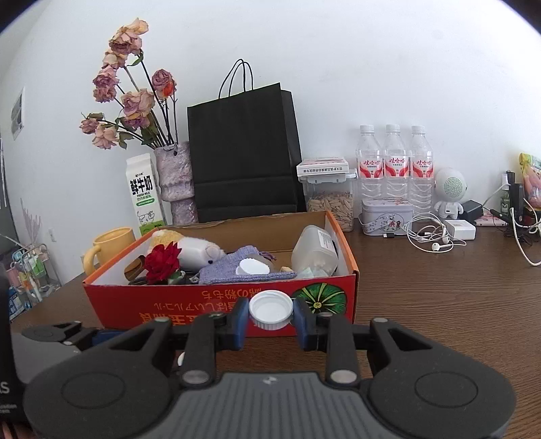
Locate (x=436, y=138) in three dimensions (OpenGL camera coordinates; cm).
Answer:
(39.6, 25.2, -46.8)

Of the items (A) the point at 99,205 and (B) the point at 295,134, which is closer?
(B) the point at 295,134

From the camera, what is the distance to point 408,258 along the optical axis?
14.47 inches

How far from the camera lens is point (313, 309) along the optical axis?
229mm

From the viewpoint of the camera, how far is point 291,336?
0.247 metres

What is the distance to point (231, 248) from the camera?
462mm

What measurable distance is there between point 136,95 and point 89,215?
2.572 ft

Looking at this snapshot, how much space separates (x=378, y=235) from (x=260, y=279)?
32.5 cm

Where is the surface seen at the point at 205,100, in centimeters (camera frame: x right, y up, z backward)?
(-18.3, 40.0, -60.0)

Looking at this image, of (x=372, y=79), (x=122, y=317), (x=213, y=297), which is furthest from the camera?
(x=372, y=79)

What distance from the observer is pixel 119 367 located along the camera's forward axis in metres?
0.052

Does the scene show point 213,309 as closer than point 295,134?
Yes

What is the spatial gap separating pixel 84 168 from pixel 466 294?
1.315 meters

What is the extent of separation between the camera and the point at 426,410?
0.037 meters

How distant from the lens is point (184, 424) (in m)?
0.038

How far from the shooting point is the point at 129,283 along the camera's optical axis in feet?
1.111

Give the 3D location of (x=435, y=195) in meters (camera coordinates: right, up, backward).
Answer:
(0.386, 0.115, -0.491)

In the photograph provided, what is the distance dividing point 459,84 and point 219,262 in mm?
680

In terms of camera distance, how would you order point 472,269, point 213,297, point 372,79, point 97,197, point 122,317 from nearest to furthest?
point 213,297, point 122,317, point 472,269, point 372,79, point 97,197

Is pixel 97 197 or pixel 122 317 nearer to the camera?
pixel 122 317

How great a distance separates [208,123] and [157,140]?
0.506ft

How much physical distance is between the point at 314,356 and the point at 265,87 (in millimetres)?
492

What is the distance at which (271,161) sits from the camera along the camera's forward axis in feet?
1.674
